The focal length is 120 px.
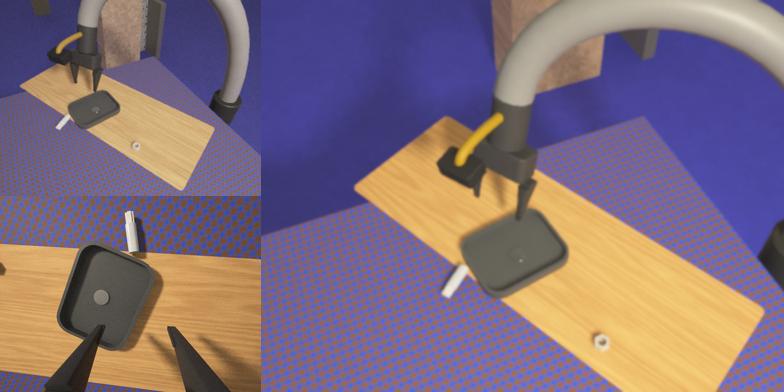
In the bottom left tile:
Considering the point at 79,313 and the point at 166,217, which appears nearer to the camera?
the point at 166,217

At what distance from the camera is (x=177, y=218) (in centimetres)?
17.0

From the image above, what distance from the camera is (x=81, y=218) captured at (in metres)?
0.179

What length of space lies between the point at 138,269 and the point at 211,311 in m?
0.129

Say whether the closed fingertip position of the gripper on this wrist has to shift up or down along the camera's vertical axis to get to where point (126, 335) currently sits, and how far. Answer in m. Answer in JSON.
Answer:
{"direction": "down", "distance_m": 0.026}

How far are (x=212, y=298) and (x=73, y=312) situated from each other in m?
0.220

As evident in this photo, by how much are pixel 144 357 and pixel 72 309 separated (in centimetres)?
14.4

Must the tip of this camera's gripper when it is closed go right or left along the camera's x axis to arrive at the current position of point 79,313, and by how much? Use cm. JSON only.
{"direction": "left", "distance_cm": 9.0}

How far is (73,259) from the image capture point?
0.616ft

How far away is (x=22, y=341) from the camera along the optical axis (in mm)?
215

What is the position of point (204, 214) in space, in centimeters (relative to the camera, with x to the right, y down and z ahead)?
(10.3, -11.1, 16.6)

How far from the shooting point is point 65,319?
19.9cm

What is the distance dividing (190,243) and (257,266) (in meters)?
0.100

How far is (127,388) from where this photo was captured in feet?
0.701

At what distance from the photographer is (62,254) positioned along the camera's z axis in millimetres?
188

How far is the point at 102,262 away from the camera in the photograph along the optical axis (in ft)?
0.598

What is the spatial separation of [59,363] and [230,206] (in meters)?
0.364

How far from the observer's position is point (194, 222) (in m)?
0.169

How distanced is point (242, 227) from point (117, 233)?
17.5cm

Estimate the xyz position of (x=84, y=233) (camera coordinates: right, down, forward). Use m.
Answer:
(-0.070, -0.092, 0.182)

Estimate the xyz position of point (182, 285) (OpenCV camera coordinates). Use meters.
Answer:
(0.079, -0.013, 0.181)

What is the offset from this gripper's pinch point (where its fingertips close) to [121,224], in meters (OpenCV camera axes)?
(-0.019, -0.139, 0.038)

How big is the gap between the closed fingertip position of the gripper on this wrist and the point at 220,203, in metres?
0.199

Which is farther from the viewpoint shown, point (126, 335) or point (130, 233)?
point (126, 335)
